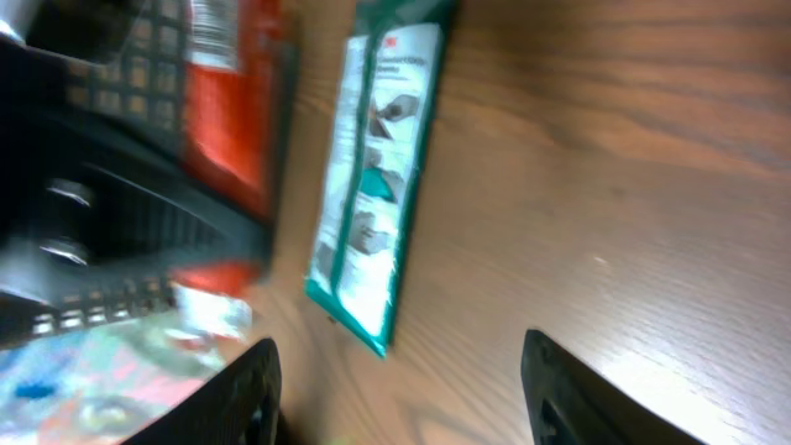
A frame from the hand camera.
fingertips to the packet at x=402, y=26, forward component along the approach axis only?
roughly 10.8 inches
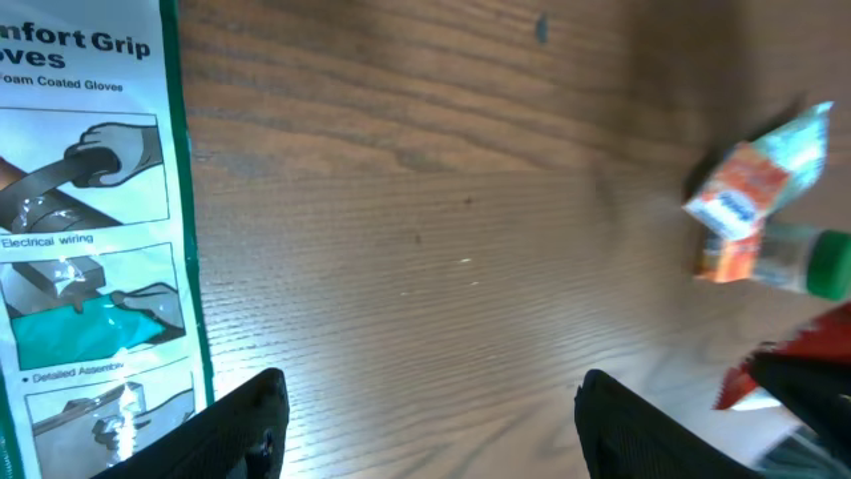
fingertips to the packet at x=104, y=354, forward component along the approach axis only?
roughly 2.0 inches
